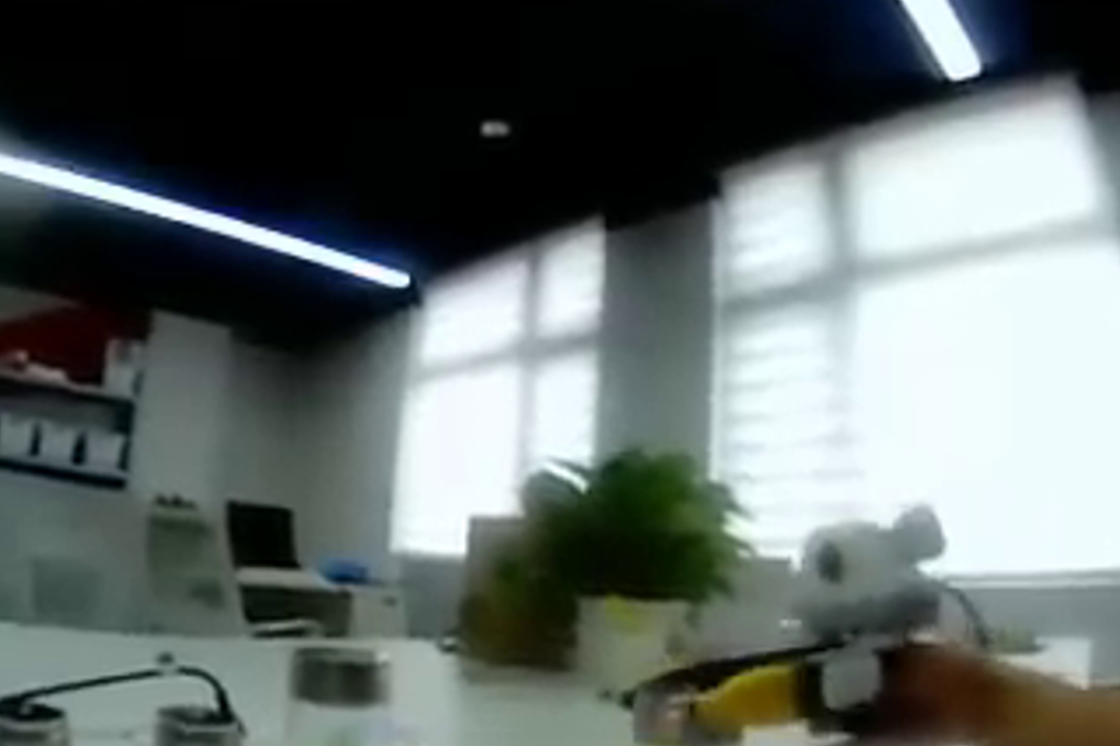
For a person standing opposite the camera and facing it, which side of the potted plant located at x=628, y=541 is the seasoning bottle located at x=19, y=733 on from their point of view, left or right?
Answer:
Right.
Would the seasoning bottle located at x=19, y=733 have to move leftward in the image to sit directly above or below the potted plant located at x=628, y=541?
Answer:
No.
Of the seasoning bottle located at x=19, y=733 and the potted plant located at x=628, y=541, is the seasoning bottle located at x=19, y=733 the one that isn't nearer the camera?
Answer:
No.
